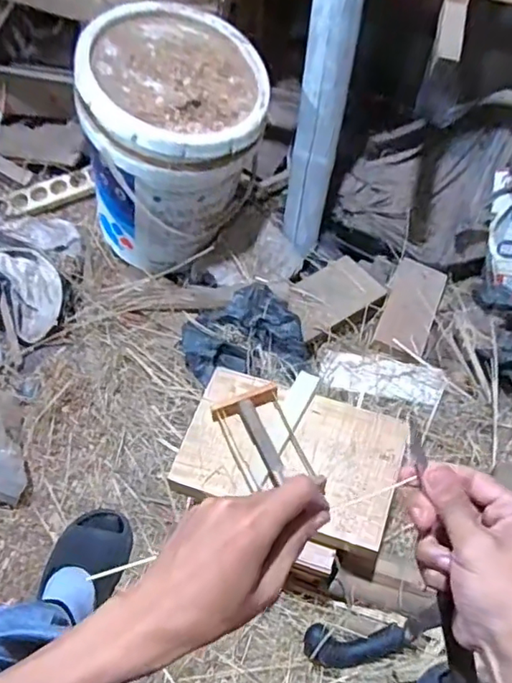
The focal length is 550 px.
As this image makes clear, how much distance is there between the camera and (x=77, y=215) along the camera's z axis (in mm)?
1199

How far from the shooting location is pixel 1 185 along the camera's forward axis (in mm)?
1177

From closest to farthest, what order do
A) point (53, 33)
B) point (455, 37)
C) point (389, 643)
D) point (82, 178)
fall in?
point (389, 643)
point (455, 37)
point (82, 178)
point (53, 33)

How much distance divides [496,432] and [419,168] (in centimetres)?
57.1

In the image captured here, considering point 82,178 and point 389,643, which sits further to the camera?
point 82,178

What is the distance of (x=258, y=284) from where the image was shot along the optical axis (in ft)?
3.360

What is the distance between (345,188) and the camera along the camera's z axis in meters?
1.237

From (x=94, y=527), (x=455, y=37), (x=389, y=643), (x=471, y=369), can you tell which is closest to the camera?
(x=389, y=643)

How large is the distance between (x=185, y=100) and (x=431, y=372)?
23.70 inches

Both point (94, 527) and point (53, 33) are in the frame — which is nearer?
point (94, 527)

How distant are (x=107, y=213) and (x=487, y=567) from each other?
971 millimetres

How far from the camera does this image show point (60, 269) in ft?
3.416

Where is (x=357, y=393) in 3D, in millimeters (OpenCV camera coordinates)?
(180, 100, 990)

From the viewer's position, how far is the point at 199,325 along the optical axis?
102.9 cm

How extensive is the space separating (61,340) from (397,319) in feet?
2.078

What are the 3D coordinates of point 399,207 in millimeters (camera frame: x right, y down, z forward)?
(286, -253, 1208)

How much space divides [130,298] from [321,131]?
0.438 metres

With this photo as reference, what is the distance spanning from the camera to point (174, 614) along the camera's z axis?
266 millimetres

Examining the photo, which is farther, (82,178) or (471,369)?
(82,178)

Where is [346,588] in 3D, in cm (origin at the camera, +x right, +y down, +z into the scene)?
(12.9, 35.0, 72.6)

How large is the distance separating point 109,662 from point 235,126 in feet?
2.713

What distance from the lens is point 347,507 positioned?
677mm

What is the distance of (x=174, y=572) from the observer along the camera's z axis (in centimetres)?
28.1
